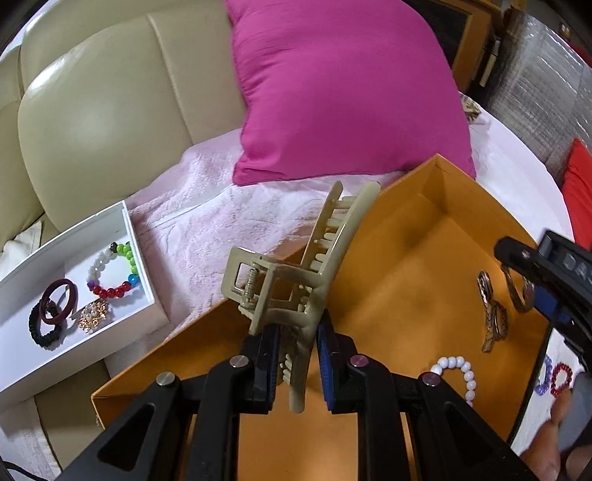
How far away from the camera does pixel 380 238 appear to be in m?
0.214

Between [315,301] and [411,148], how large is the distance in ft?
0.754

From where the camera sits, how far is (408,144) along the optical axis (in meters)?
0.234

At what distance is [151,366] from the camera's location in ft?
0.324

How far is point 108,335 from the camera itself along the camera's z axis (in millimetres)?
126

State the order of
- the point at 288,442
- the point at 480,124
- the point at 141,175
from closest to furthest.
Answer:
the point at 288,442 → the point at 141,175 → the point at 480,124

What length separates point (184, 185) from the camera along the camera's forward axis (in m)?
0.237

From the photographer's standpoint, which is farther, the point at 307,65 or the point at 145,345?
the point at 307,65

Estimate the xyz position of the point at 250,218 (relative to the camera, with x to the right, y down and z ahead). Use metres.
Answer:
(-0.044, -0.021, 0.226)

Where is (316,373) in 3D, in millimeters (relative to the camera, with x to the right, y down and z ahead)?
(14, 91, 145)

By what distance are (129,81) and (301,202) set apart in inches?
10.22

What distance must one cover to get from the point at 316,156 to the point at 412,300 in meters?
0.161

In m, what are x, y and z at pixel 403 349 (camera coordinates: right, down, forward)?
(0.082, 0.081, 0.154)

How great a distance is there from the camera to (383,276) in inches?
7.50

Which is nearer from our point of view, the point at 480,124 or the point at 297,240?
the point at 297,240

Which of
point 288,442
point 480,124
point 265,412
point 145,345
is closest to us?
point 265,412

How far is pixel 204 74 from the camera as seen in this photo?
0.738 ft

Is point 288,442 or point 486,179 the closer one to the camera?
point 288,442

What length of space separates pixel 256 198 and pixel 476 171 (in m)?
0.450

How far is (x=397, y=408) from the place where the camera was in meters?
0.049

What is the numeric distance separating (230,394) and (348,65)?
0.257 metres

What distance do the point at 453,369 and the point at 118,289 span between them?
0.966 feet

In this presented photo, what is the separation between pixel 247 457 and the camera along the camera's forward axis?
10.5 centimetres
